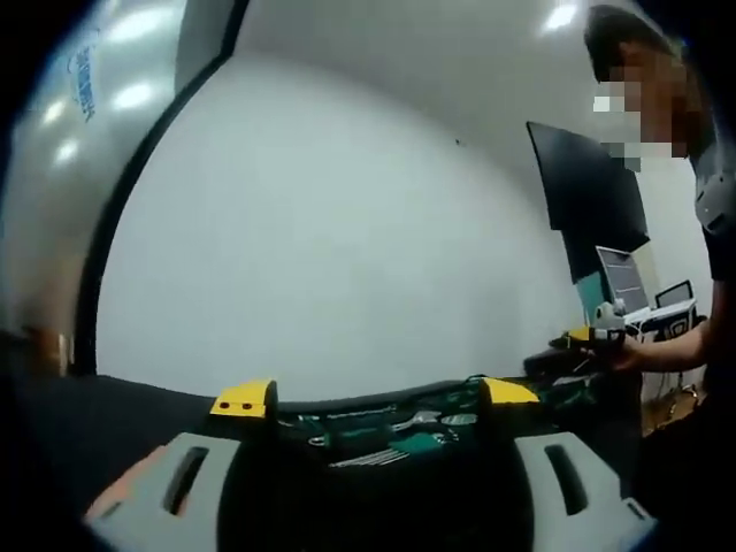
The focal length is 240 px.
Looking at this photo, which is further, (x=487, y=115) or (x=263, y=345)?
(x=487, y=115)

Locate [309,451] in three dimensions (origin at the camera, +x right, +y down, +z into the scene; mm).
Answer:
(-60, 168, 184)

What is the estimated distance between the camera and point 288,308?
0.65 meters

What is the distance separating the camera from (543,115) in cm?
137.3

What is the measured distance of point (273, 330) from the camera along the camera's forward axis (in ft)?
1.99

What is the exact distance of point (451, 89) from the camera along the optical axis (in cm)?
129.9

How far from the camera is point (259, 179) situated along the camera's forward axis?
2.278 ft

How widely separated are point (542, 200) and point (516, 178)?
0.37 m

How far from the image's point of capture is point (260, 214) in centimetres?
67.1

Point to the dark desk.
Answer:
[127,403]

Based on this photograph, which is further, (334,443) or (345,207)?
(345,207)

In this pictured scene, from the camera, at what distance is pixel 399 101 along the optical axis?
4.234ft

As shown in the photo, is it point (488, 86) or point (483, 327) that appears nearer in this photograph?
point (483, 327)

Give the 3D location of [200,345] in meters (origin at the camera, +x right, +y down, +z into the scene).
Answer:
(-0.438, 0.177, 0.489)

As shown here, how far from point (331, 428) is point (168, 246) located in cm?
62.5

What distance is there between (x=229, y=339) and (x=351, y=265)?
0.44m

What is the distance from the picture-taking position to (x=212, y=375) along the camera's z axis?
482 millimetres

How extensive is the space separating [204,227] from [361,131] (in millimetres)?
818
